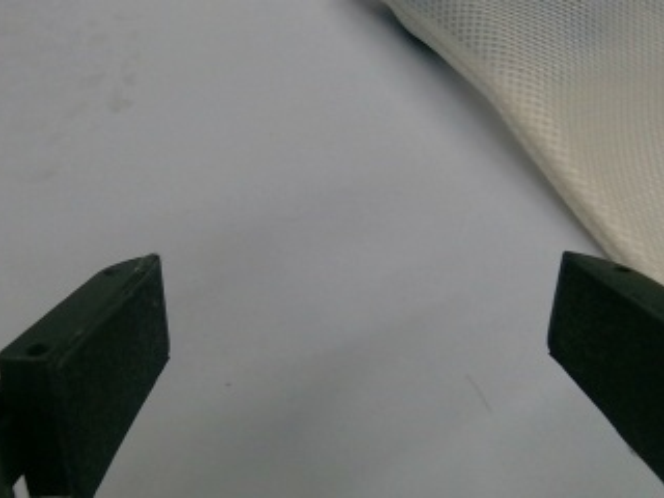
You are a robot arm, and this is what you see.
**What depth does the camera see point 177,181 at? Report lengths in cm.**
Estimated at 19.6 cm.

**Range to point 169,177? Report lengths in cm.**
The camera is 19.7 cm from point 169,177.

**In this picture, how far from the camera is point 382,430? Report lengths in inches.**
Its depth is about 5.4 in.

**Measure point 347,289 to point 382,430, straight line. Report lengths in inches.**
Looks like 2.0 in.

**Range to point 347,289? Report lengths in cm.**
Roughly 16.7 cm from the viewpoint.

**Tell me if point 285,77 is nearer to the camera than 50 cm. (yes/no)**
yes

